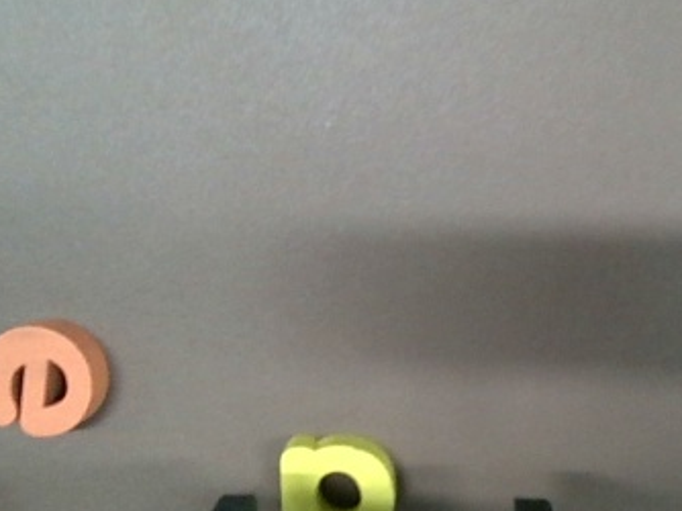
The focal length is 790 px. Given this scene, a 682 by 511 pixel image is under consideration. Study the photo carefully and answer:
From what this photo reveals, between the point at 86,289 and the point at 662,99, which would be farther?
the point at 86,289

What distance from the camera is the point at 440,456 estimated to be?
0.177 metres

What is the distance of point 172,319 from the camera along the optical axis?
7.18 inches

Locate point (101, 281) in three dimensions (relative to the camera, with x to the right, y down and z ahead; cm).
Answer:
(-5.3, 0.6, 18.4)

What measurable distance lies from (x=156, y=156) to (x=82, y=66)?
0.025 m

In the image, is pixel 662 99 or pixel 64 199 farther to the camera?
pixel 64 199

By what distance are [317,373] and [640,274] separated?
0.074 m

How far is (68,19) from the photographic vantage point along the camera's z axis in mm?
177

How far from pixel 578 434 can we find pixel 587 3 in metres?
0.093

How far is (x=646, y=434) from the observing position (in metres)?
0.169

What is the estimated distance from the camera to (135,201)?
180 mm

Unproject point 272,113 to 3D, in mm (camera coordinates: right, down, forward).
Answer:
(-14, -30, 173)

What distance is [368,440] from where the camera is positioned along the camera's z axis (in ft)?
0.585

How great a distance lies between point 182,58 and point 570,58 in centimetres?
8.2

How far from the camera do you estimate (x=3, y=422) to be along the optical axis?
0.181 m

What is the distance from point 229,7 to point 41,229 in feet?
0.212

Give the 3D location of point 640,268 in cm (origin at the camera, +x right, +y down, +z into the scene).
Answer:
(6.5, 0.3, 16.4)

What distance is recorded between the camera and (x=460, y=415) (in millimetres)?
175

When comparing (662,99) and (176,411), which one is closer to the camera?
(662,99)

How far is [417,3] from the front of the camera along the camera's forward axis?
164mm
